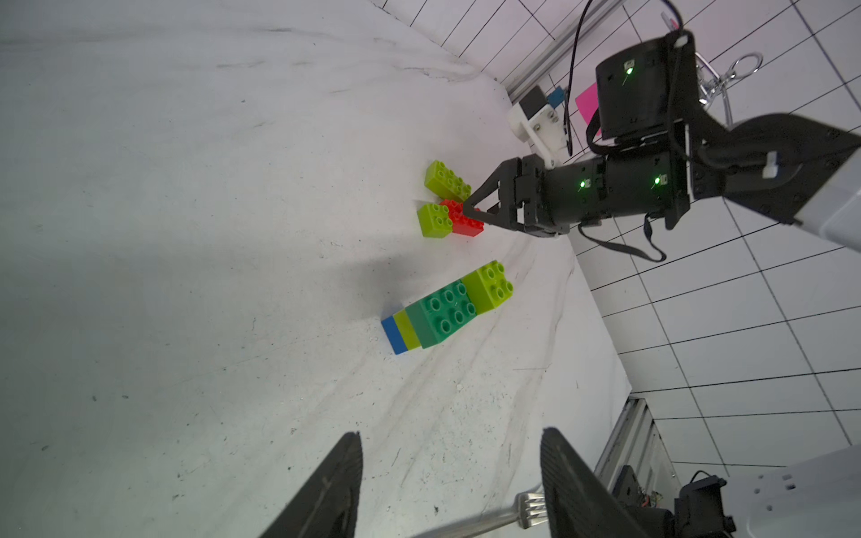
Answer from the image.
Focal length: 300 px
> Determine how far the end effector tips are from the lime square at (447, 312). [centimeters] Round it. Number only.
14
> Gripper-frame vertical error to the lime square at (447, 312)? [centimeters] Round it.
down by 4
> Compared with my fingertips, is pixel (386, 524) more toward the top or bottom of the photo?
bottom
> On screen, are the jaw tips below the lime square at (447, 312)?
yes
